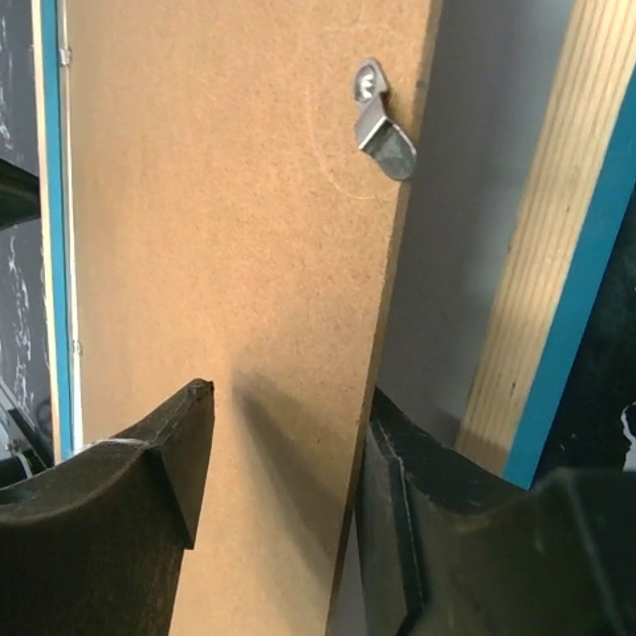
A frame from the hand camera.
**Question:** depth from camera for the small metal clip seen at <382, 138>
Round it. Tell me briefly.
**Answer:** The small metal clip seen at <382, 138> has a depth from the camera of 10 cm.

**Question:** What is the fingertip distance to the brown board seen at <237, 224>? Round it. Tell me briefly.
**Answer:** Measured from the fingertips, the brown board seen at <237, 224> is 4 cm away.

**Question:** From the wrist camera, does the small metal clip seen at <382, 138> show up left or right of the gripper? Tell me briefly.
**Answer:** To grasp the small metal clip seen at <382, 138>, the jaws have to slide right.

